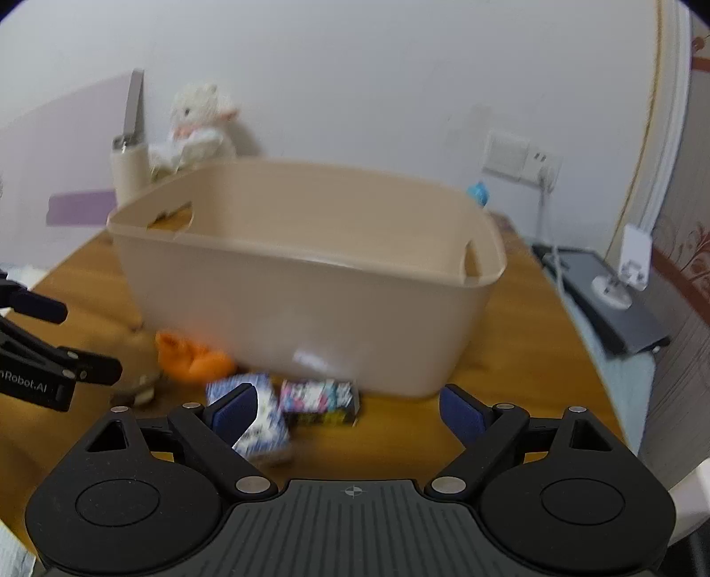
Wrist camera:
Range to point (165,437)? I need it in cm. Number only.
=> 7.8
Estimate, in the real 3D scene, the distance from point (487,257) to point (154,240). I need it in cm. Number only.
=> 22.8
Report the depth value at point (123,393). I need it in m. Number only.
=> 0.208
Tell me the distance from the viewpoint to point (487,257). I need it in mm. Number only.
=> 225
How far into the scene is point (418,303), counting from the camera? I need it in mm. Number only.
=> 176
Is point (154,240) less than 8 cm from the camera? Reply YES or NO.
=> NO.
